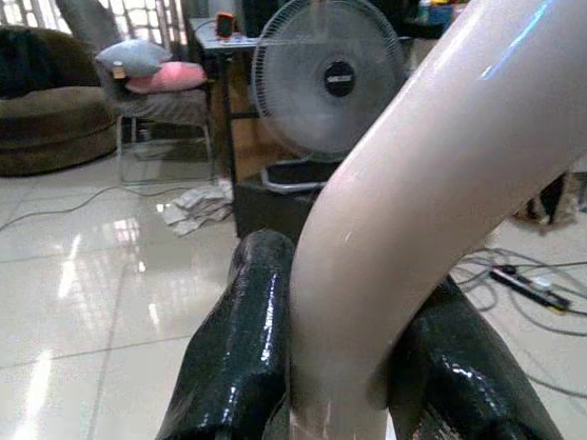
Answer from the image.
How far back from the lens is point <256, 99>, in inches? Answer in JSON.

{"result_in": 42.2}

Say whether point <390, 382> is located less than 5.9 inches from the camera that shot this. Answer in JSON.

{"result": true}

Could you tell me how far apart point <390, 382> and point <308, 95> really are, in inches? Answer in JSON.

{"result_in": 42.3}

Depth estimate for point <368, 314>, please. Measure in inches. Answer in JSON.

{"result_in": 2.4}

